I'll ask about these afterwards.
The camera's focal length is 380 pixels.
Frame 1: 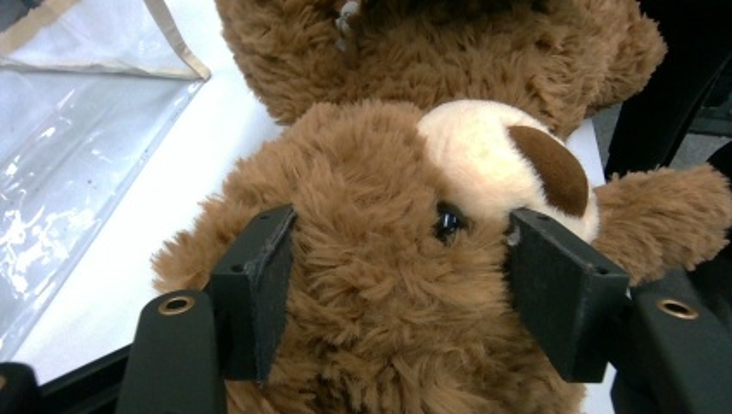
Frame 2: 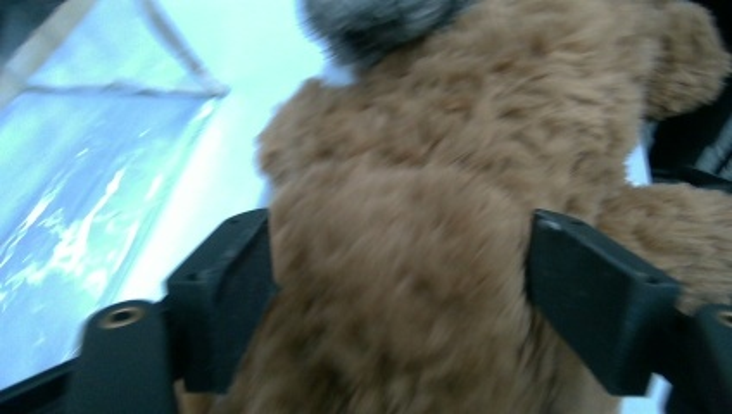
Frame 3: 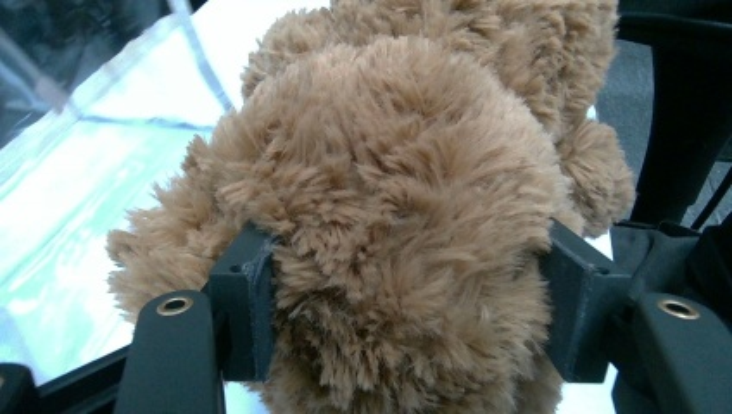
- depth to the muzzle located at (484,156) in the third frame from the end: 11cm
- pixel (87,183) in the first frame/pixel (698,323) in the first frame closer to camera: pixel (698,323) in the first frame
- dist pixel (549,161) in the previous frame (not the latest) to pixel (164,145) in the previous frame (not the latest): 27cm
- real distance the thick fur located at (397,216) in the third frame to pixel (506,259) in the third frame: 2cm
